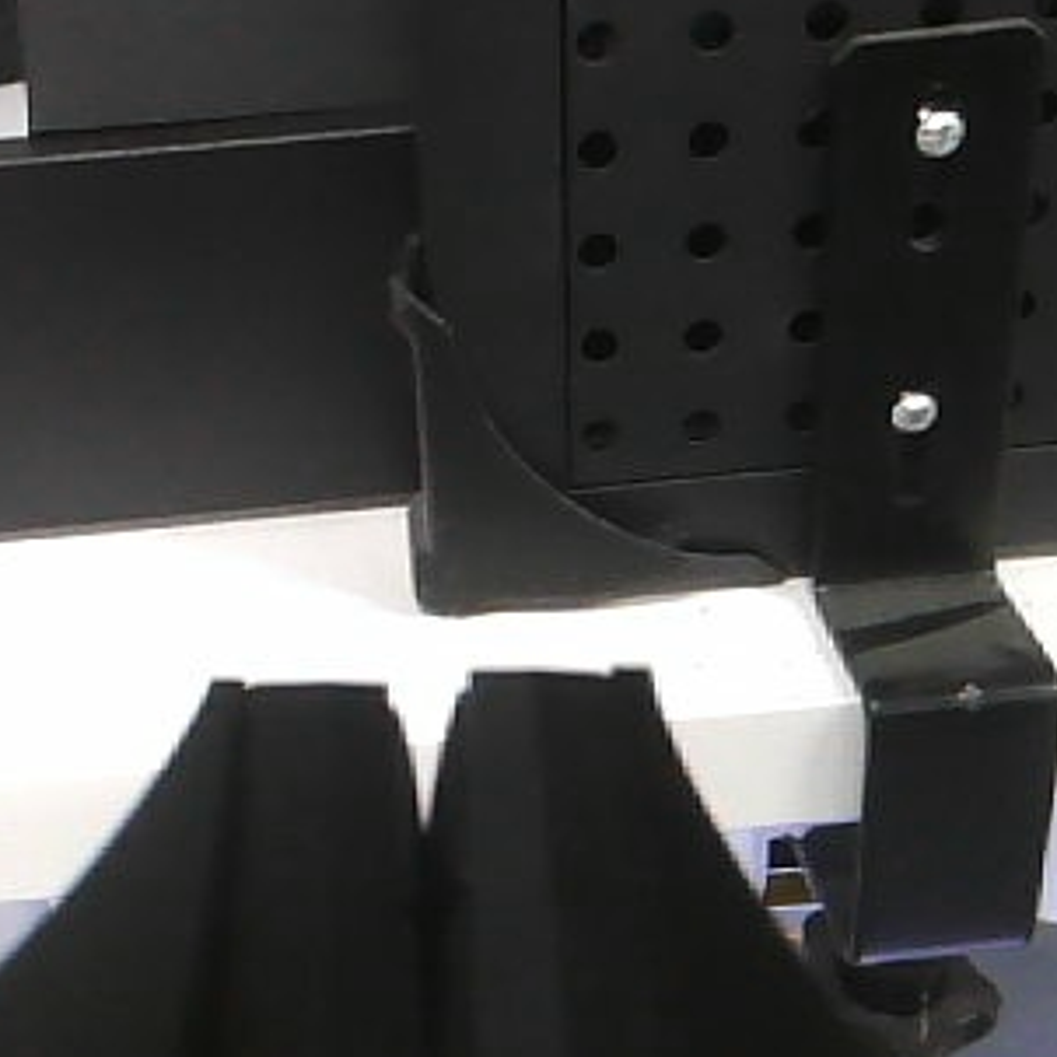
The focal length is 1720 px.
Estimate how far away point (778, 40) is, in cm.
24.2
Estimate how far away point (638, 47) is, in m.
0.24
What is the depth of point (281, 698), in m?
0.11
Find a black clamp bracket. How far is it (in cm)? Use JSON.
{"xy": [936, 113], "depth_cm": 24.5}
